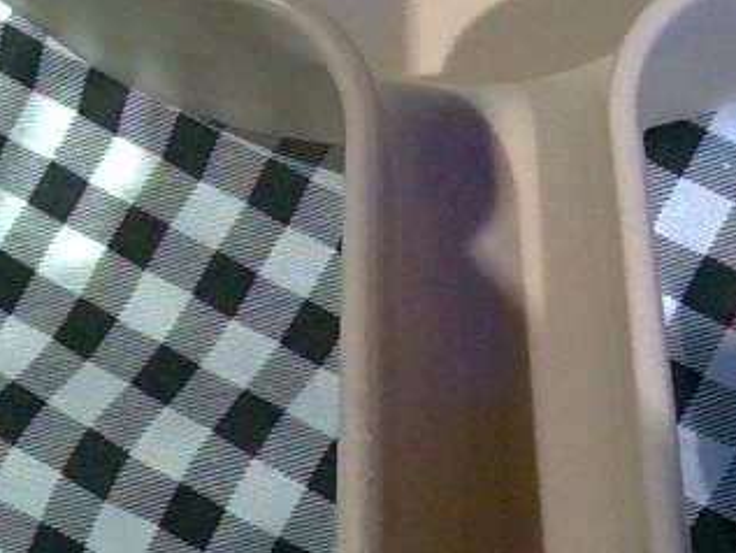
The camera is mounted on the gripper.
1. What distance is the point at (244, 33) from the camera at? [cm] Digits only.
9.9
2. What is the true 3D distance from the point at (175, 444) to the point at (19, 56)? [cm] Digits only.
8.5
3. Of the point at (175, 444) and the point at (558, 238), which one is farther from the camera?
point at (175, 444)
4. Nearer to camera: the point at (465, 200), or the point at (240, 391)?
point at (465, 200)
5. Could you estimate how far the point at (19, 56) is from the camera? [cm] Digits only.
19.2
